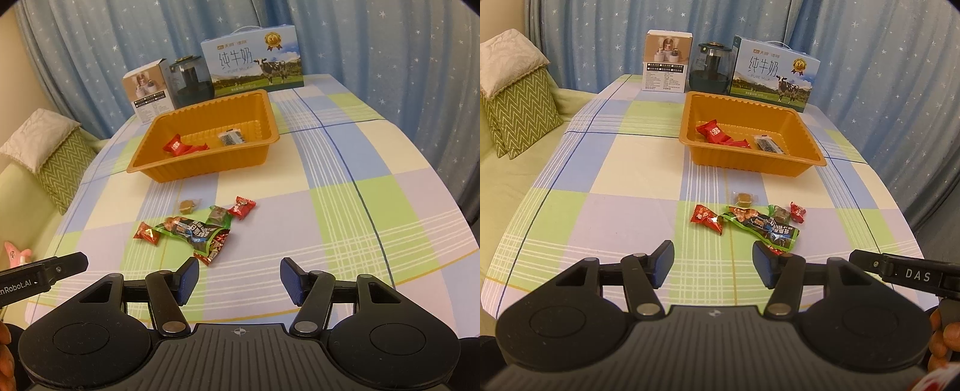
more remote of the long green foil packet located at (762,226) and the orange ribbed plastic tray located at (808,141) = orange ribbed plastic tray
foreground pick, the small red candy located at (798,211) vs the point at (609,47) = small red candy located at (798,211)
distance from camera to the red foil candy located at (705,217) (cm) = 31
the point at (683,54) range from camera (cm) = 57
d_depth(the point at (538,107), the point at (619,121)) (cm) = 34
